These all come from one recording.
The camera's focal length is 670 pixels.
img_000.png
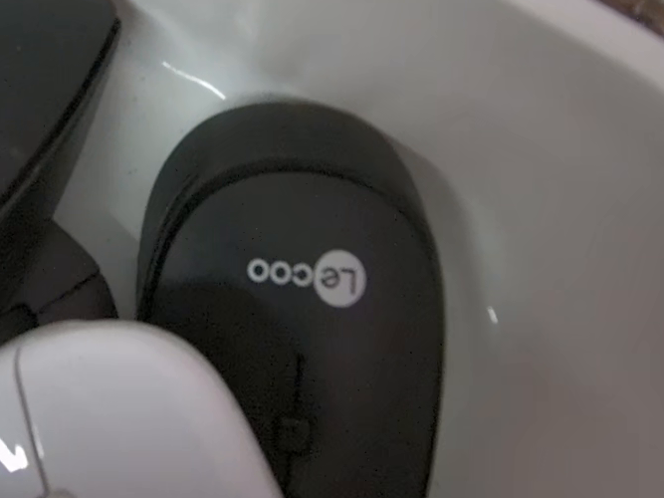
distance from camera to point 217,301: 0.120 meters
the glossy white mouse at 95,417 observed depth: 0.092 meters
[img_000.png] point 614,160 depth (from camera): 0.116 meters
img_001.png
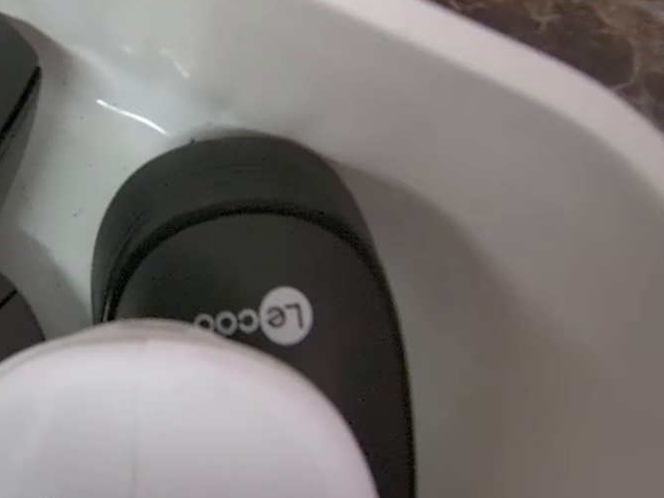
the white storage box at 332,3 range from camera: 0.090 meters
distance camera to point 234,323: 0.118 meters
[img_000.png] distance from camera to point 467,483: 0.163 meters
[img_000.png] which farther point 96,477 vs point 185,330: point 185,330
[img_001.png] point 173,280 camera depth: 0.116 meters
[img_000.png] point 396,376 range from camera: 0.130 meters
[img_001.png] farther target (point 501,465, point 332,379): point 501,465
